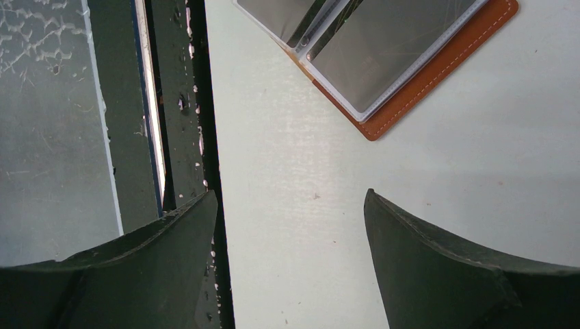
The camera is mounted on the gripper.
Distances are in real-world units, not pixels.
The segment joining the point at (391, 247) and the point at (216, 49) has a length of 19.9 cm.
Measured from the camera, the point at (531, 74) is 15.5 cm away.
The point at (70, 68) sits 30.3 cm from the camera.
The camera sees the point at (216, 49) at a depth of 23.3 cm.
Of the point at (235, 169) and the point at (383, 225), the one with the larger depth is the point at (235, 169).
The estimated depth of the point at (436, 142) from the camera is 17.9 cm.
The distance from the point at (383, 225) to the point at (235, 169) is 15.4 cm.
